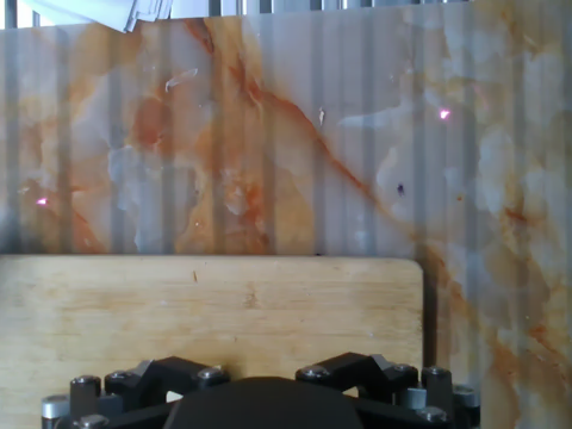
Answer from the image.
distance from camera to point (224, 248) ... 43 cm
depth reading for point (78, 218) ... 42 cm
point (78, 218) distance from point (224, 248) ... 12 cm
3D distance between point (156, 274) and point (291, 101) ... 17 cm
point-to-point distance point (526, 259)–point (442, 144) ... 11 cm
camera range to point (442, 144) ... 44 cm
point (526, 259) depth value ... 44 cm
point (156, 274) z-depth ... 41 cm
